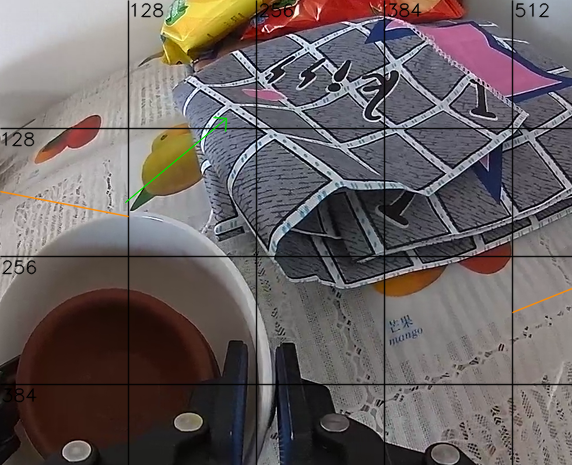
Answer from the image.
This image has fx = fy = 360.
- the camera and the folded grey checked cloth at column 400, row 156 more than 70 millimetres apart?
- Yes.
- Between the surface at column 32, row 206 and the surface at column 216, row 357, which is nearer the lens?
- The surface at column 216, row 357.
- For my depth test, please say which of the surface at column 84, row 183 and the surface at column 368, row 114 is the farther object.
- The surface at column 84, row 183.
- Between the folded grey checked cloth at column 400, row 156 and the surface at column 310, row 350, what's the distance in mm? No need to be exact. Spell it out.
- One hundred four millimetres.
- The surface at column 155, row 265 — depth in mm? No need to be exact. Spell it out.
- One hundred twenty-eight millimetres.
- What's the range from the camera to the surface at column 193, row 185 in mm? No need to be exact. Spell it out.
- Two hundred thirty-two millimetres.
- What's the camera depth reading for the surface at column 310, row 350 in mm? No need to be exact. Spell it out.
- One hundred fifty-six millimetres.
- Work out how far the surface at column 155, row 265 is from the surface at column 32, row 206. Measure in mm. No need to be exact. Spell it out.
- Two hundred nineteen millimetres.
